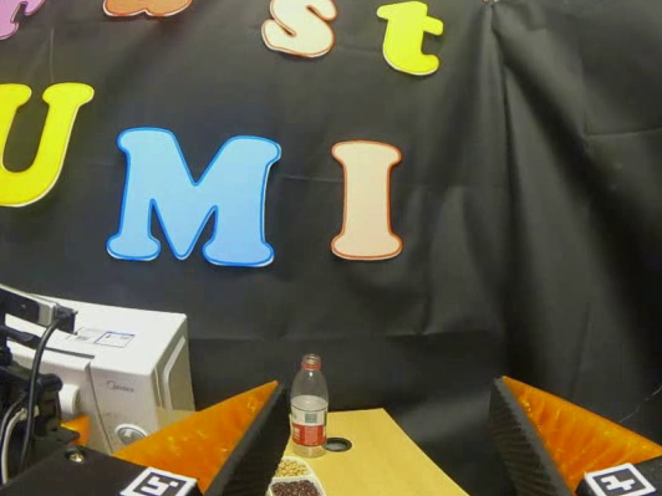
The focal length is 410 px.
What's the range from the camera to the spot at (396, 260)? 910 mm.
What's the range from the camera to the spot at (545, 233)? 816 mm.
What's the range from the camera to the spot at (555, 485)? 71 mm.
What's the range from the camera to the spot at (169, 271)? 772 mm.
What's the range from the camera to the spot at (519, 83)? 927 mm.
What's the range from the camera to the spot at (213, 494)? 78 mm.
